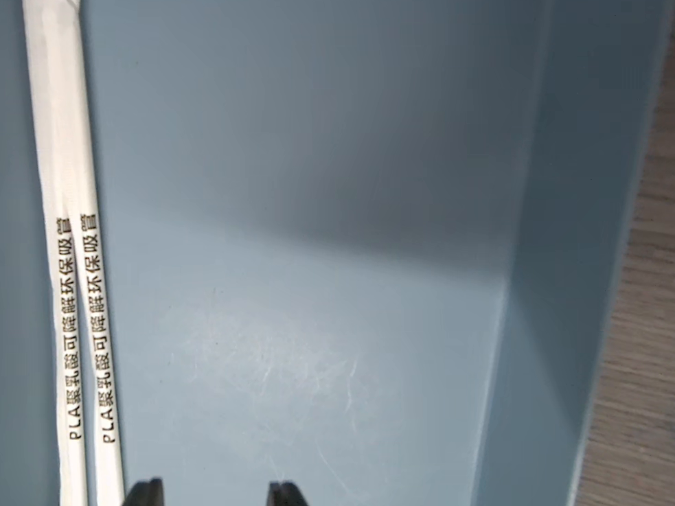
pixel column 470, row 36 distance to camera	0.143 metres
pixel column 424, row 100 depth estimate	0.147 metres
farther one between pixel column 207, row 380 and pixel column 361, row 33	pixel column 207, row 380
pixel column 23, row 156 depth from viewpoint	0.137 metres
